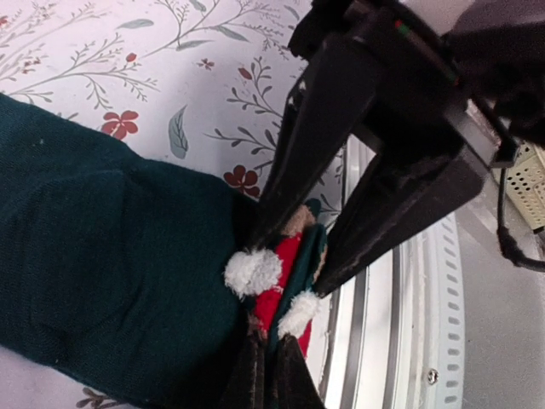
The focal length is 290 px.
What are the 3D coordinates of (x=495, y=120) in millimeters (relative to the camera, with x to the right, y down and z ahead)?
(86, -31, 85)

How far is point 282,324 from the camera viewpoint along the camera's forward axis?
8.6 cm

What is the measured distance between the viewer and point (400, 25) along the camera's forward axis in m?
0.075

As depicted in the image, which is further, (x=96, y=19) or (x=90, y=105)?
(x=96, y=19)

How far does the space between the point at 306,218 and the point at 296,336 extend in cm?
4.2

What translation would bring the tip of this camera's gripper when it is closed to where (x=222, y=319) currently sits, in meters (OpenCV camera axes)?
(-0.016, -0.011, -0.002)

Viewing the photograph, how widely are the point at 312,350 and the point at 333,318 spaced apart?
0.064 feet

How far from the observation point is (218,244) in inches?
3.99

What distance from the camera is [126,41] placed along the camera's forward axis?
0.137m

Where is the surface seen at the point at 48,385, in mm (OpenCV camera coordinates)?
(-73, 61, 63)

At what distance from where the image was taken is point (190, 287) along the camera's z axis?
9.0cm

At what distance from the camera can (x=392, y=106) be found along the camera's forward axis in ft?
0.300

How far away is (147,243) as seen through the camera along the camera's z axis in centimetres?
8.8

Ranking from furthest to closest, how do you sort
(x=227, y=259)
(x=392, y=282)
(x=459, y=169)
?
(x=392, y=282)
(x=227, y=259)
(x=459, y=169)

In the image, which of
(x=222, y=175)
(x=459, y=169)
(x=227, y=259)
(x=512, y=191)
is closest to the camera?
(x=459, y=169)

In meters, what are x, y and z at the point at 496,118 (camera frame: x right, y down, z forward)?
(0.087, -0.032, 0.085)

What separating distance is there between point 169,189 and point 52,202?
0.134 feet

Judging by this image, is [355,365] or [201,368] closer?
[201,368]

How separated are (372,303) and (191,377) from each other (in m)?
0.100

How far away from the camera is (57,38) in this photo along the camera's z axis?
0.378 feet

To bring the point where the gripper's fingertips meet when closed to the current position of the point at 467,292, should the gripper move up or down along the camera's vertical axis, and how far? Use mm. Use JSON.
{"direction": "down", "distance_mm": 21}

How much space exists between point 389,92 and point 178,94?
103mm

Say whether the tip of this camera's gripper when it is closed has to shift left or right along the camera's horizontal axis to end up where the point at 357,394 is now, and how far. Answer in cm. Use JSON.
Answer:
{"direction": "right", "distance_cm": 4.1}

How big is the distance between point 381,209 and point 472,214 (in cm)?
22.6

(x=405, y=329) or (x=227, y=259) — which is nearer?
(x=227, y=259)

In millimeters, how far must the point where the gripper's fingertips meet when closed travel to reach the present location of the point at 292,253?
35

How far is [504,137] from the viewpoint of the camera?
3.43 inches
